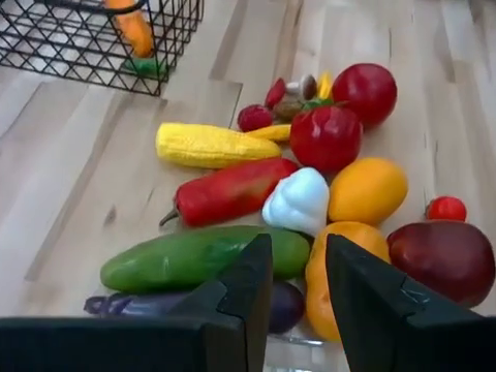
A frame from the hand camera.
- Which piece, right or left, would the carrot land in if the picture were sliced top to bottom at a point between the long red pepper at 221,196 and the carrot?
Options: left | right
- left
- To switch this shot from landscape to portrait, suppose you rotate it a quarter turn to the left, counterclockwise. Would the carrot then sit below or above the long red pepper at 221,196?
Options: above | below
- below
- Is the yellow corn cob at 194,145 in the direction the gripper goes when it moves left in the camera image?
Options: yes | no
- yes
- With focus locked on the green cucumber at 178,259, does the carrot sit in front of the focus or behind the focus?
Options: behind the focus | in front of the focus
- behind the focus
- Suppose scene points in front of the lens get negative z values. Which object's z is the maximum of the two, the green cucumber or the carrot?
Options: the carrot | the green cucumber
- the green cucumber
